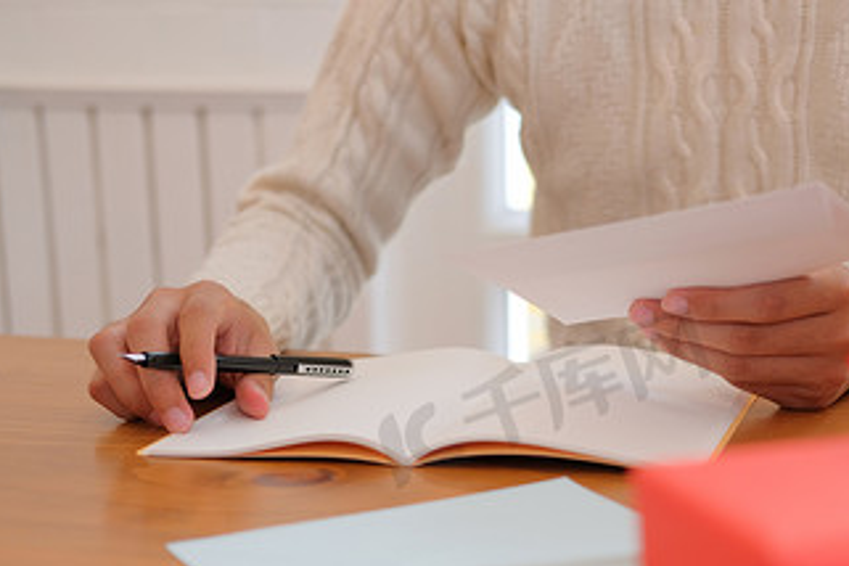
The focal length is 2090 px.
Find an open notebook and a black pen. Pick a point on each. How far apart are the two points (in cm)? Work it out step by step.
Open notebook: at (482, 408), depth: about 115.5 cm
Black pen: at (252, 363), depth: about 120.3 cm
Offset in the image plane: about 13.6 cm
Depth offset = 120.3 - 115.5 = 4.8 cm
Straight-line distance = sqrt(offset in the image plane^2 + depth offset^2) = sqrt(13.6^2 + 4.8^2) = 14.4 cm
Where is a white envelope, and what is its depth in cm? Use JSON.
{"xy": [405, 551], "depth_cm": 95.6}
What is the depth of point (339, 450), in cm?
111.7
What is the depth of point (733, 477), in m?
0.78
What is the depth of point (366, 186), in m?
1.62
